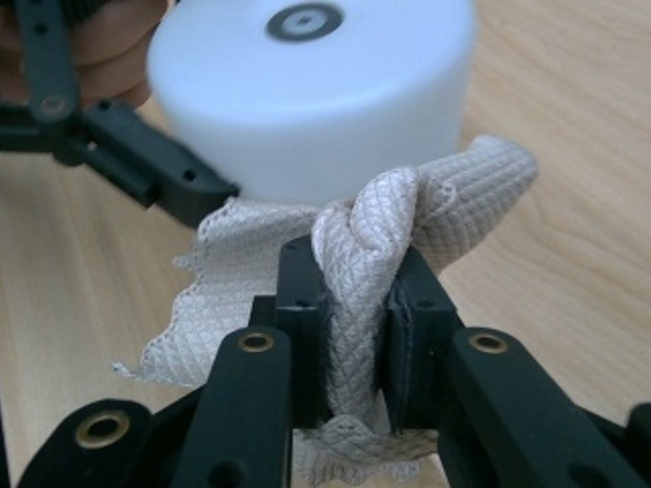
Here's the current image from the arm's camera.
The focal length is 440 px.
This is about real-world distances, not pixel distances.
### Estimate the distance that separates pixel (149, 265) and pixel (336, 283). Round it.
17cm

### Am I right that pixel (149, 265) is closer to the camera than the bunched cream waffle-weave cloth near (365, 265), or not? True or false?
False

### pixel (511, 295) vs pixel (534, 43), which is further away
Pixel (534, 43)

### Pixel (633, 379) or pixel (336, 283): which one is nearer the camera?
Pixel (336, 283)

### Give me the direct distance from pixel (511, 295) to the bunched cream waffle-weave cloth near (365, 265). Round it.
13cm

### Work out how far pixel (344, 348) is from the camera's viewpoint. Round it.
8cm

